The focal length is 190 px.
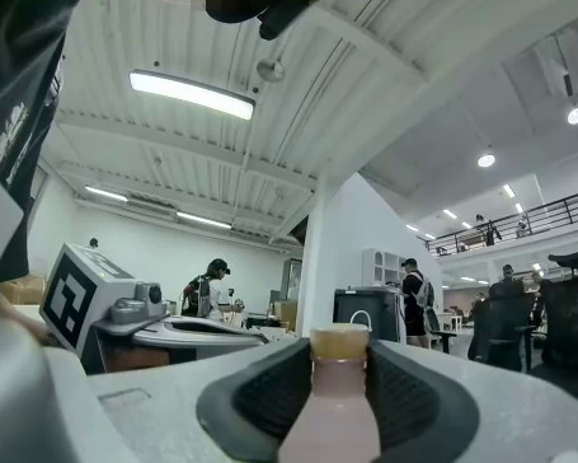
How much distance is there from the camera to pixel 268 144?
229.9 centimetres

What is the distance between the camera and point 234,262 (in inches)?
197.63

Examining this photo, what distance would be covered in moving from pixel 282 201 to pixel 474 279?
7.455 meters

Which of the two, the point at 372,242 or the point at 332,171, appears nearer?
the point at 332,171

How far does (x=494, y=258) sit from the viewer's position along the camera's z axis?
138.23 inches

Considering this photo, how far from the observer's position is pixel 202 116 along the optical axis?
202.3 cm

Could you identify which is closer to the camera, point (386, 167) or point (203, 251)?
point (203, 251)

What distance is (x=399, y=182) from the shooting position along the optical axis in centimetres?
652.1

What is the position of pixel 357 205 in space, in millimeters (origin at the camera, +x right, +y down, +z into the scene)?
(1291, -514, 3480)

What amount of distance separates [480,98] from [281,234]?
5990 millimetres

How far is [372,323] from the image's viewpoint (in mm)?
1500

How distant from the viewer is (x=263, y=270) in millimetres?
5172

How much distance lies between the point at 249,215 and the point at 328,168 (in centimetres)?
224.3

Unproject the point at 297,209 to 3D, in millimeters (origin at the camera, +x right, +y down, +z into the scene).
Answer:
(144, -376, 3250)

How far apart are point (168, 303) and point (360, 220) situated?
4779mm

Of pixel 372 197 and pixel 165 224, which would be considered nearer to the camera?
pixel 372 197

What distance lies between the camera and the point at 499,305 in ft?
2.819
